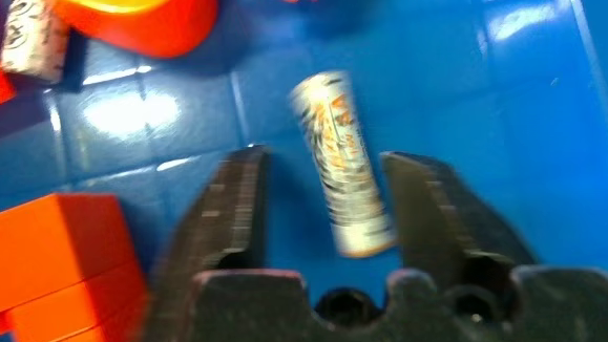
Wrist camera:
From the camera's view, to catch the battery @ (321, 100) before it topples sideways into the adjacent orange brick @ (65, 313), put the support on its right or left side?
Left
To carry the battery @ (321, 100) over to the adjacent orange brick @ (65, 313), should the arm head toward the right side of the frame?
No
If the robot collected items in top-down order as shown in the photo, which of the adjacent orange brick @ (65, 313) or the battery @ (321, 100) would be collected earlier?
The battery
